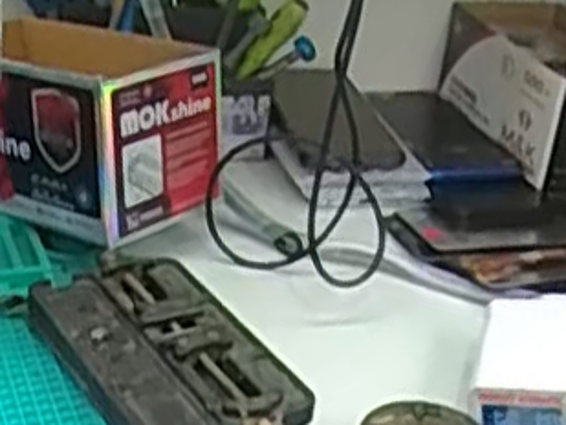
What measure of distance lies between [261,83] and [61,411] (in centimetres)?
34.3

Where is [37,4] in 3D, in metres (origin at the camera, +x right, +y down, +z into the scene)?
(-0.168, -0.142, 0.770)

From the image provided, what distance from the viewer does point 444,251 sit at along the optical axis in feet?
2.330

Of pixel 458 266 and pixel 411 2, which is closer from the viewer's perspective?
pixel 458 266

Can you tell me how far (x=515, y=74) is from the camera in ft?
2.703

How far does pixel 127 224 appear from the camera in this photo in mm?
614

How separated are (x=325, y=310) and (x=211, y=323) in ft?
0.337

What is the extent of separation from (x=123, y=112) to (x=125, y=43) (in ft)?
0.478

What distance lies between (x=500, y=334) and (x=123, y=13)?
13.08 inches

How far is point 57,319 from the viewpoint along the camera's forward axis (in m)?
0.555

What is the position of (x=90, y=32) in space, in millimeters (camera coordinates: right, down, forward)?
(-125, -117, 731)

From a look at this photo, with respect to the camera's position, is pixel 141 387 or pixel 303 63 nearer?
pixel 141 387

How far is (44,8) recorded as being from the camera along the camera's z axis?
0.762 metres

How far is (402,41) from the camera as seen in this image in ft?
3.170

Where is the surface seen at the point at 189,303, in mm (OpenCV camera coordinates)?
(-48, 46, 574)

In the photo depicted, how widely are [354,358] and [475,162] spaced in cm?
26.5

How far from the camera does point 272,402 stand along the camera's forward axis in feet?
1.651

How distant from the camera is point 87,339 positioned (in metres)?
0.542

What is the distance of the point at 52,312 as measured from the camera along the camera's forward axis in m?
0.560

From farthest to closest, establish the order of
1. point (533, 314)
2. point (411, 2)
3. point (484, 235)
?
1. point (411, 2)
2. point (484, 235)
3. point (533, 314)

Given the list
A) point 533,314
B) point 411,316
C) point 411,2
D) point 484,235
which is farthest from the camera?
point 411,2

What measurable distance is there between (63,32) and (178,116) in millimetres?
157

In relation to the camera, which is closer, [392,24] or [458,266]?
[458,266]
